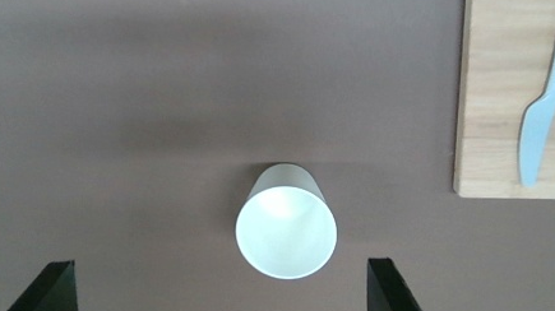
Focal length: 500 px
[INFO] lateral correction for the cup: Right.
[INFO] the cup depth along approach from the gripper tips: 265 millimeters.
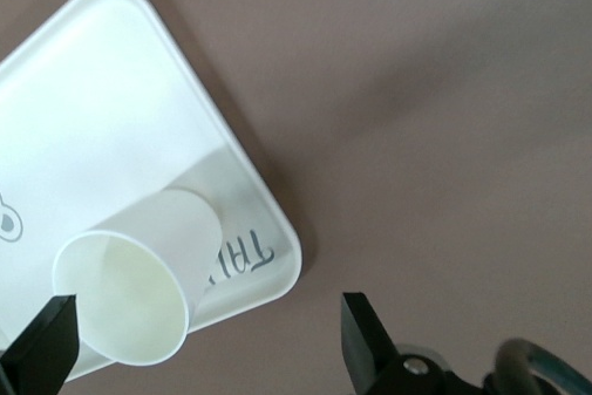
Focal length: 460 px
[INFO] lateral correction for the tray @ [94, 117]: Left.
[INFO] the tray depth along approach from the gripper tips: 140 millimeters.
